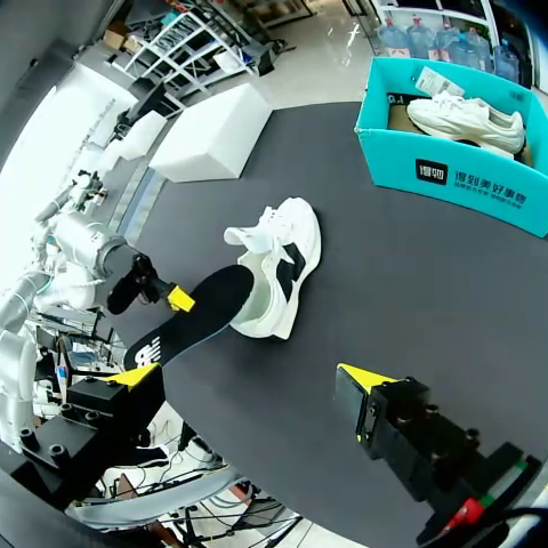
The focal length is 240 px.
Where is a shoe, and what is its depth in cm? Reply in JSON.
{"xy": [282, 244], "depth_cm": 42.0}
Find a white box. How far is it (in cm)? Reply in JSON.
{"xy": [208, 145], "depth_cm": 55.2}
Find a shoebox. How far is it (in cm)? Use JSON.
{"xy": [388, 137], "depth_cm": 27.0}
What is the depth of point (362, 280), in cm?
39.2
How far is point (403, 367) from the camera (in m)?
0.312
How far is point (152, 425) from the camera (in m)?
1.805
